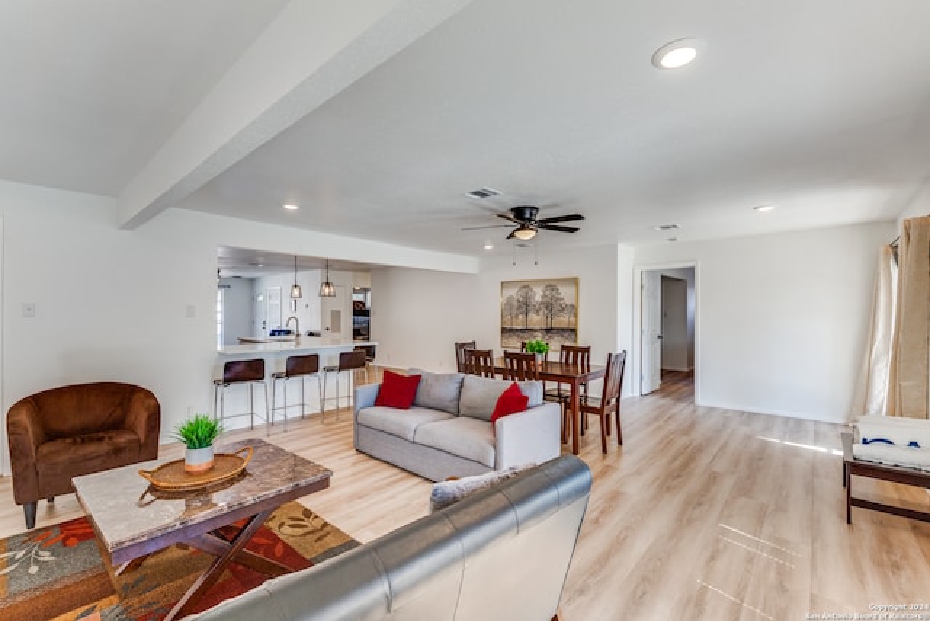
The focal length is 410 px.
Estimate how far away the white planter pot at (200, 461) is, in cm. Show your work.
Edges: (184, 459), (213, 459)
Real span ~ 14.8 cm
Span in pixels = 213 - 184 = 29 px
Depth = focal length * real span / span in pixels = 410 * 14.8 / 29 = 209.2 cm
